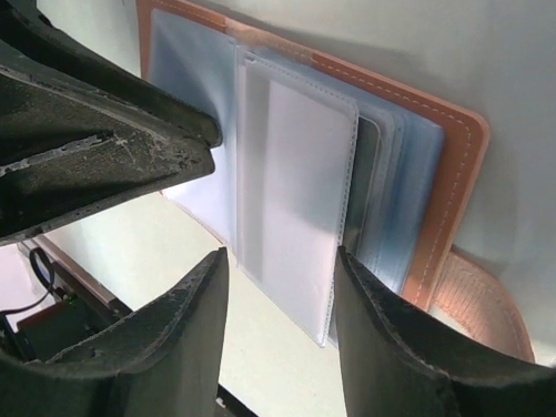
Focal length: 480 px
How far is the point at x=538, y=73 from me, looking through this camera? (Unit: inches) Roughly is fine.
4 in

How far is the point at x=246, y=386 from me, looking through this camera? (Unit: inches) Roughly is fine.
11 in

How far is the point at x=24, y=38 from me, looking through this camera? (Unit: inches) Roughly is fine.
7 in

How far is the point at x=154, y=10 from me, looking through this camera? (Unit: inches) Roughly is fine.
8 in

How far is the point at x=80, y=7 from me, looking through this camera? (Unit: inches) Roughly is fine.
10 in

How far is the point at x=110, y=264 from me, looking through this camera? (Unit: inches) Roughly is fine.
16 in

